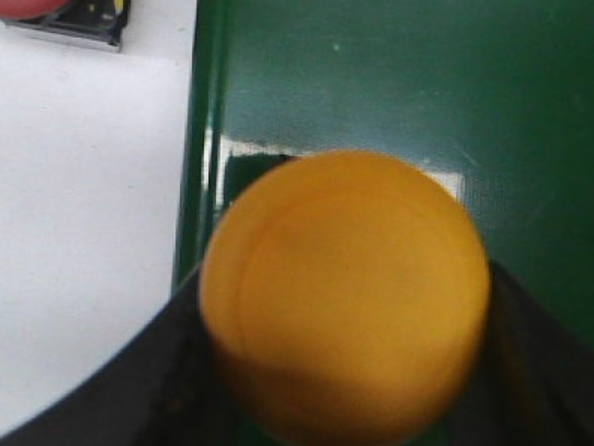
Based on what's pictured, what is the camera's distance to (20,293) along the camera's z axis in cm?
26.9

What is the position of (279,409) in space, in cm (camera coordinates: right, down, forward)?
(-0.2, 2.5, 10.4)

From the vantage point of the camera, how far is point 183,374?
0.091 m

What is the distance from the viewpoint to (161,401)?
3.26 inches

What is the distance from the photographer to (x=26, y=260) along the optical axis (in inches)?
10.58

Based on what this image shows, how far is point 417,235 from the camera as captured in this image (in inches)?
4.17

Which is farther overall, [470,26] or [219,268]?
[470,26]

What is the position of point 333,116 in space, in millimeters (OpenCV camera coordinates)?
(10, -29, 201)

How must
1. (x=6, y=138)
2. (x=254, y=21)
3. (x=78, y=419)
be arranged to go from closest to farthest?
(x=78, y=419) < (x=254, y=21) < (x=6, y=138)

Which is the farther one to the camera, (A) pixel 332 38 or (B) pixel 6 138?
(B) pixel 6 138

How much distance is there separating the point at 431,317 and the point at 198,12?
0.433 feet

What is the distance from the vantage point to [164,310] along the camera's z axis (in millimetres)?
106

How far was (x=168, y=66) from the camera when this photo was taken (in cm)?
26.7

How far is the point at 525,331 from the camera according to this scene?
9.7 centimetres

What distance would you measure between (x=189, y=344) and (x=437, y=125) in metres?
0.124

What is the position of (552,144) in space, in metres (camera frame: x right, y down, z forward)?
(0.072, -0.022, 0.203)

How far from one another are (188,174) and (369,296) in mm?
110

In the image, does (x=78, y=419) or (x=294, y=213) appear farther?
(x=294, y=213)

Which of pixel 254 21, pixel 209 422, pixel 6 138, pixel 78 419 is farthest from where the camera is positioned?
pixel 6 138

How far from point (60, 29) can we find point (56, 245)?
7.8 cm

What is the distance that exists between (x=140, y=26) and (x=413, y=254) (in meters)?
0.193

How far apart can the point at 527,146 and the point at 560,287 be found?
4.0cm

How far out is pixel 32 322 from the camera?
27.0 cm
